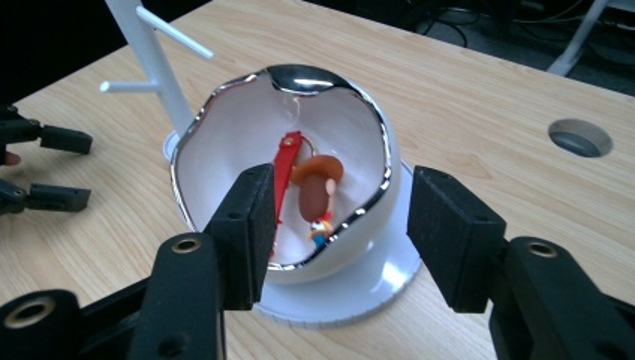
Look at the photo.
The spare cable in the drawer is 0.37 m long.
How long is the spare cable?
0.37 m
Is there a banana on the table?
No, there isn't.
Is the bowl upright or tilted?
The bowl is tilted, with its opening facing the camera.
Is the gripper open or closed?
The gripper in the foreground is open.
Let me know the depth of the brown hat seen at 319,165. Measure in inches.
about 9 inches
